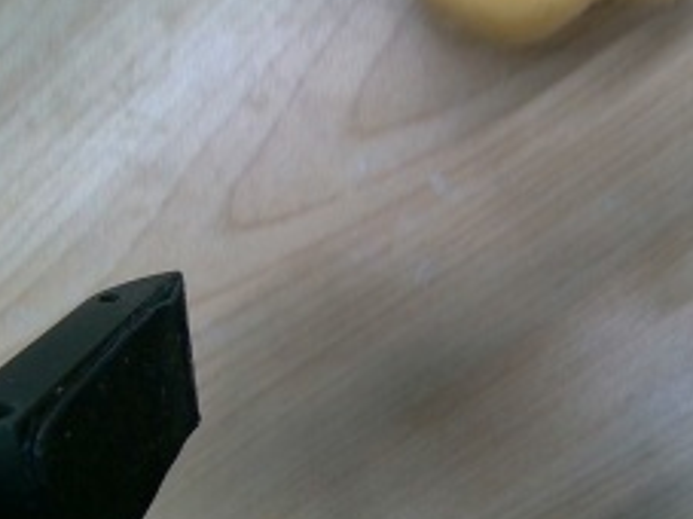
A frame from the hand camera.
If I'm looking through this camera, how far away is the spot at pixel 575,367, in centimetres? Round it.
12 centimeters
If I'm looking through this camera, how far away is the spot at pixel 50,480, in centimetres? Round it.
7 centimeters
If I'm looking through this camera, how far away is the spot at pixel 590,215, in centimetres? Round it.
11 centimeters
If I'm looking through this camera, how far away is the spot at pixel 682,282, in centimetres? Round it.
11 centimeters
